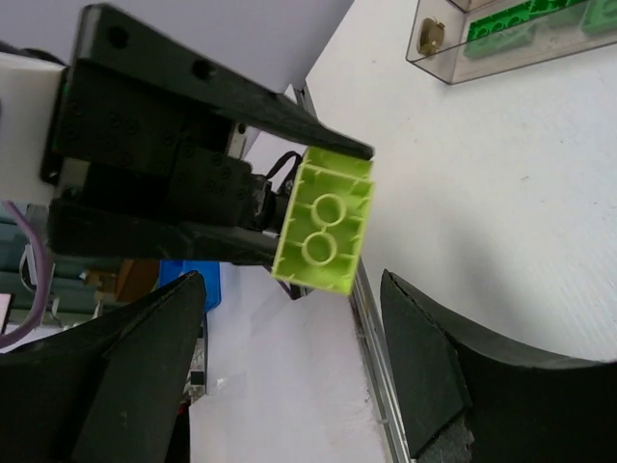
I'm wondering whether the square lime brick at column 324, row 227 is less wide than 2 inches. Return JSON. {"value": true}
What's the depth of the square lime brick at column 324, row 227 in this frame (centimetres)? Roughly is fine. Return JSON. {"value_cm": 15}
